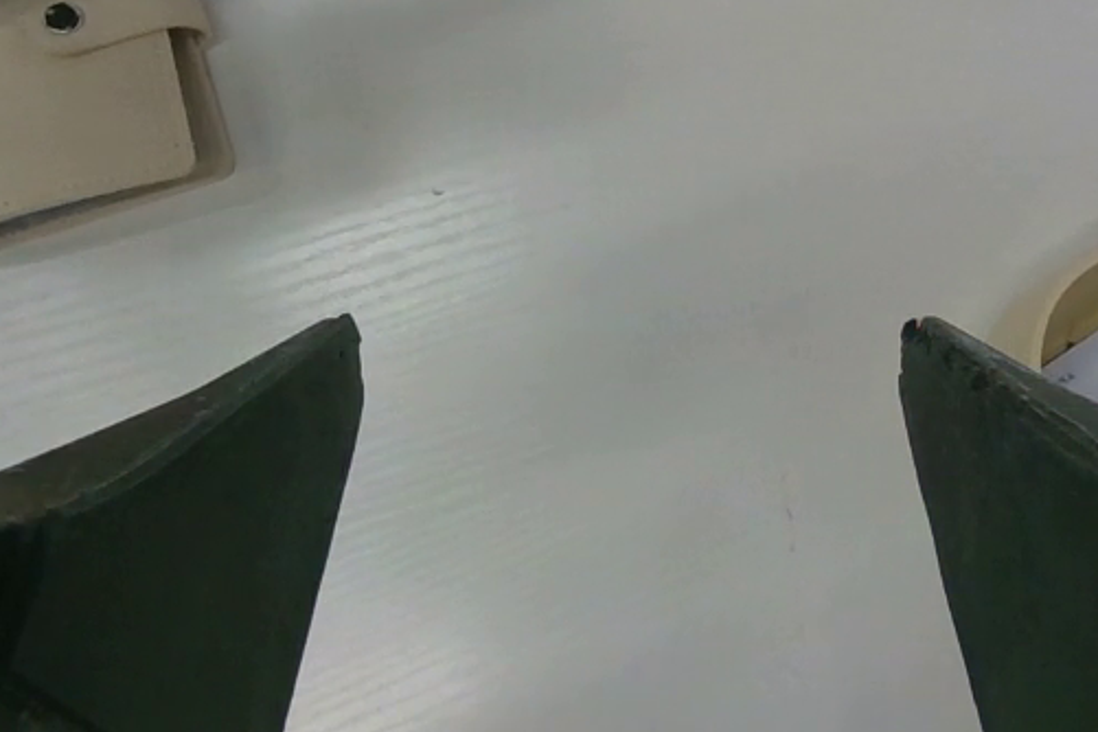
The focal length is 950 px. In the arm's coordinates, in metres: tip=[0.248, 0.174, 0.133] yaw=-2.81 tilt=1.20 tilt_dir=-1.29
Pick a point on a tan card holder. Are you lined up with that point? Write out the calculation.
Tan card holder: at (64, 115)
Going straight down, the gripper lands at: (583, 422)
Error right in the picture: about -0.146 m
Error up in the picture: about 0.080 m
Picture right, in the arm's axes = (cos(yaw), sin(yaw)) = (cos(-2.81), sin(-2.81)) = (-0.946, -0.326)
Picture up, in the arm's axes = (-sin(yaw), cos(yaw)) = (0.326, -0.946)
Move = error right * picture right + error up * picture up = -0.146 * (-0.946, -0.326) + 0.080 * (0.326, -0.946) = (0.164, -0.028) m
Target = tip + move = (0.248, 0.174) + (0.164, -0.028) = (0.412, 0.146) m
Length of the move = sqrt(0.164^2 + (-0.028)^2) = 0.166 m
Lined up (within 0.02 m)? 0.166 >= 0.02, so no
